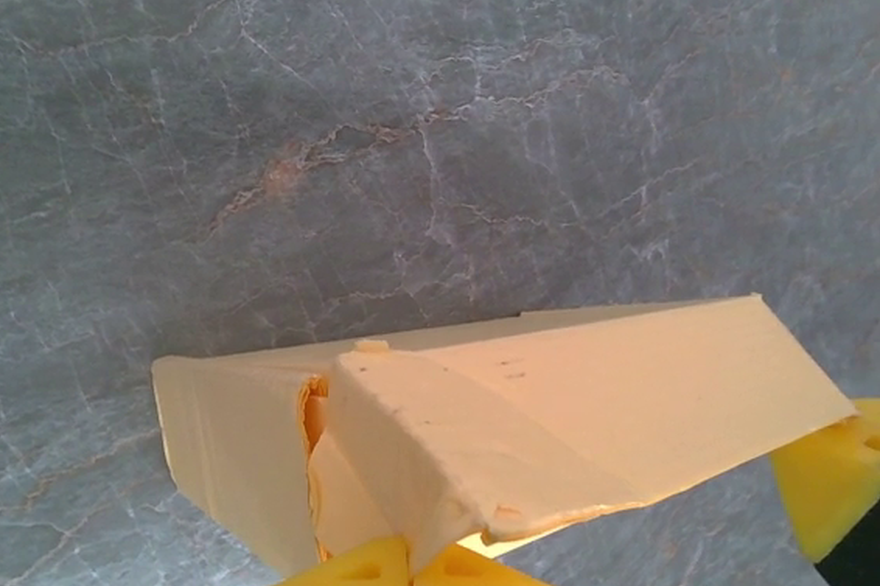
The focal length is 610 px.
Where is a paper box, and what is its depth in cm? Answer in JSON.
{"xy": [488, 436], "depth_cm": 9.9}
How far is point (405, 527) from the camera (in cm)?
9.4
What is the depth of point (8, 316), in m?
0.159
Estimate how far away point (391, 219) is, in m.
0.225
